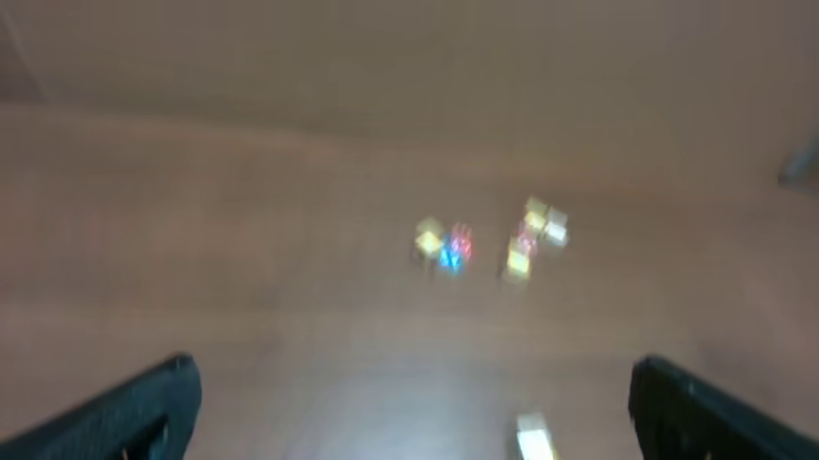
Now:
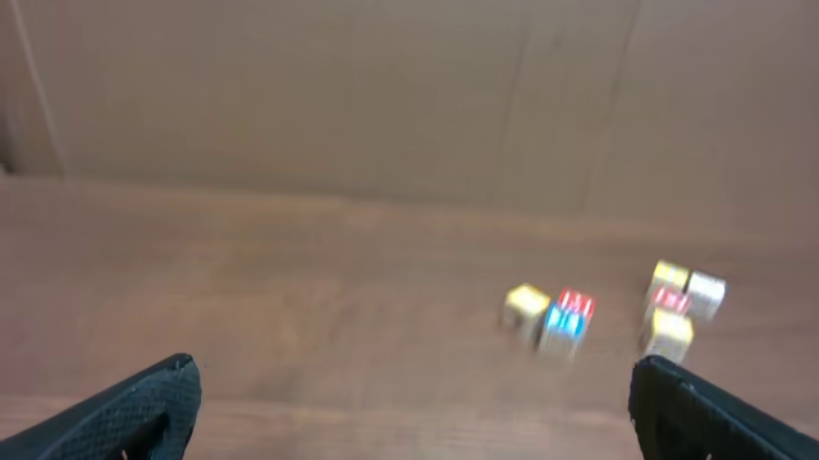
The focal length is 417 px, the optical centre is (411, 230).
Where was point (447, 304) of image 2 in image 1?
[376, 239]
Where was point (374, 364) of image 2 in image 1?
[325, 285]
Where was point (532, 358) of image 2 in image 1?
[427, 281]
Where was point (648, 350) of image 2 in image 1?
[503, 278]
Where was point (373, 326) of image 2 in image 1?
[324, 257]
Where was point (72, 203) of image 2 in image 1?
[66, 138]
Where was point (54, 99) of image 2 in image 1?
[17, 28]
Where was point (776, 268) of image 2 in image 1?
[621, 208]
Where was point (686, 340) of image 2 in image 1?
[527, 273]
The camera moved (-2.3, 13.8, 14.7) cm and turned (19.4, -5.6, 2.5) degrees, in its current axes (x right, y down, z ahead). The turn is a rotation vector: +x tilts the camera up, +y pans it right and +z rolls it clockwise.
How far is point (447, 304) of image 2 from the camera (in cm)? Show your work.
Same point in image 1: (376, 239)
Lens distortion: small
With the camera's turn undone = (376, 239) rotated by (-19.4, 5.6, -2.5) degrees = (420, 388)
Shift in y = 388 - 304 = 84 px
Pixels from centre = 388 - 230 = 158 px
Depth = (focal length · move down - pixels from centre · move ahead) / shift = (417 · 13.8 - 158 · 14.7) / 84 = (5754.6 - 2322.6) / 84 = 3432 / 84 = 40.9 cm
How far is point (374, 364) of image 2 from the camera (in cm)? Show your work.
Same point in image 1: (325, 285)
Lens distortion: small
With the camera's turn undone = (325, 285) rotated by (-19.4, 5.6, -2.5) degrees = (366, 443)
Shift in y = 443 - 364 = 79 px
Pixels from centre = 443 - 230 = 213 px
Depth = (focal length · move down - pixels from centre · move ahead) / shift = (417 · 13.8 - 213 · 14.7) / 79 = (5754.6 - 3131.1) / 79 = 2623.5 / 79 = 33.2 cm
